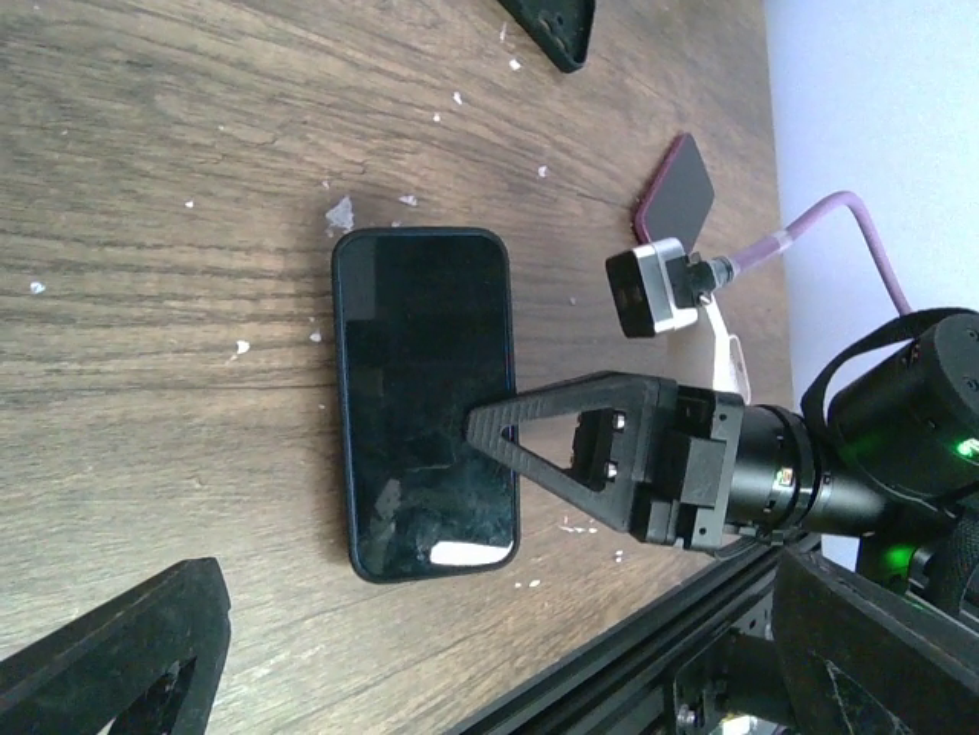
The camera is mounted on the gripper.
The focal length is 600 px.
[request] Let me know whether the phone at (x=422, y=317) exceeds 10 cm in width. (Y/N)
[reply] N
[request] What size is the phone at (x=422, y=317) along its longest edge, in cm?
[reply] The object referred to as the phone at (x=422, y=317) is roughly 15.3 cm long.
